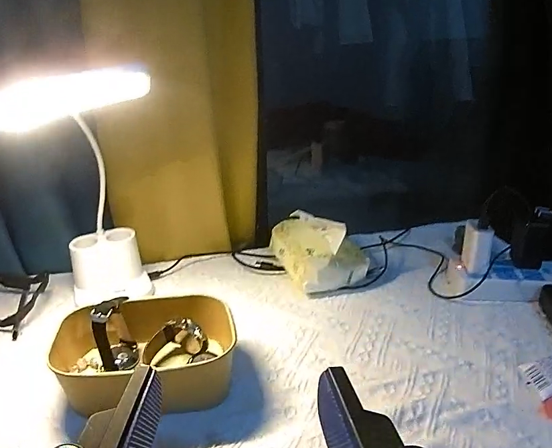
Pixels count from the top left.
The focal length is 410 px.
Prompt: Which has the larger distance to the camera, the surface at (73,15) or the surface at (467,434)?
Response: The surface at (73,15)

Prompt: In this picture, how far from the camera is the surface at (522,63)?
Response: 784 millimetres

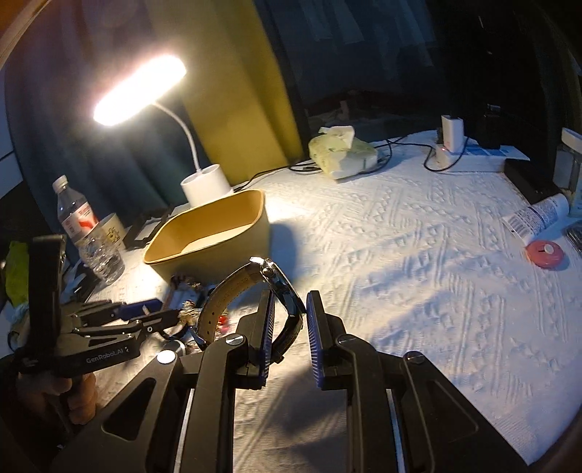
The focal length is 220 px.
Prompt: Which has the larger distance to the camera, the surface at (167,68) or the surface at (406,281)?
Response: The surface at (167,68)

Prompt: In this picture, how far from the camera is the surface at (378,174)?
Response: 336 millimetres

